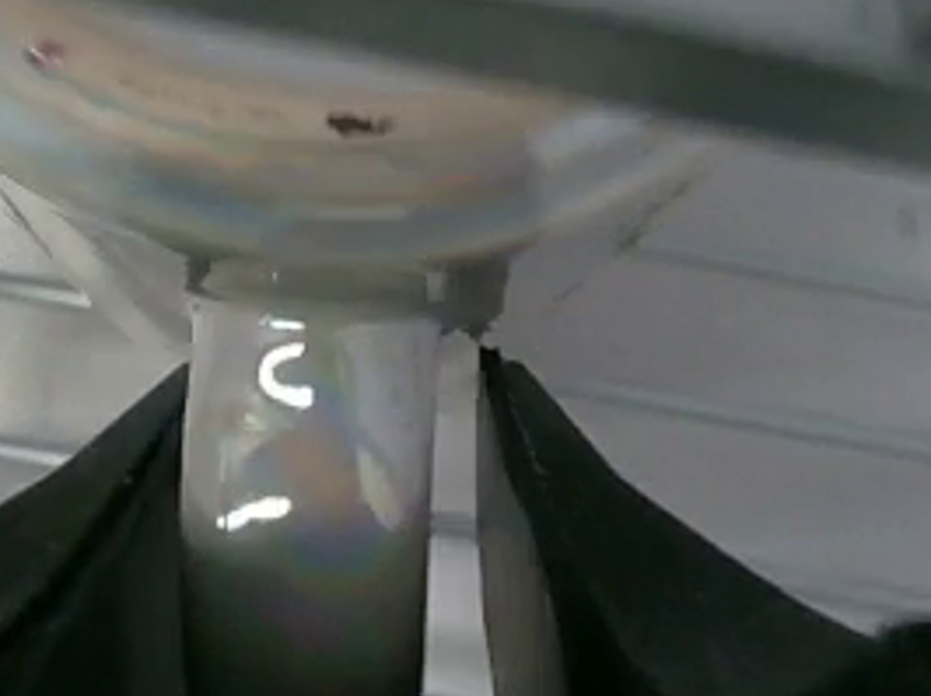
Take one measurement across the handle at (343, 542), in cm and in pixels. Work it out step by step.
Physical span: about 1.9 cm
Opposite edges: (185, 535), (430, 547)
Span in pixels = sqrt((430 - 185)^2 + (547 - 535)^2) = 245 px
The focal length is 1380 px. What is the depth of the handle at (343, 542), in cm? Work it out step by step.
Distance from the camera = focal length * physical span / span in pixels = 1380 * 1.9 / 245 = 10.7 cm
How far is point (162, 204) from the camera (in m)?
0.095
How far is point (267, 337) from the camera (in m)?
0.105
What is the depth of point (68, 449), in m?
0.246
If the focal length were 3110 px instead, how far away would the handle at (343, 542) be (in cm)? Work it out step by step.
Distance from the camera = focal length * physical span / span in pixels = 3110 * 1.9 / 245 = 24.1 cm
